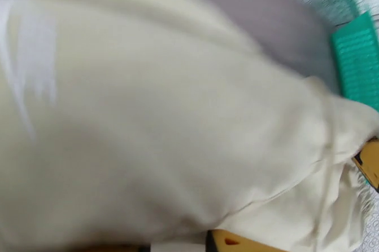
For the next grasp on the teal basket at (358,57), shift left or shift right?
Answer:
right
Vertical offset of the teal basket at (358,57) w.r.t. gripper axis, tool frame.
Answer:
up 2.3 inches
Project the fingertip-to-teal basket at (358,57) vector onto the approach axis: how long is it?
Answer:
10.7 inches
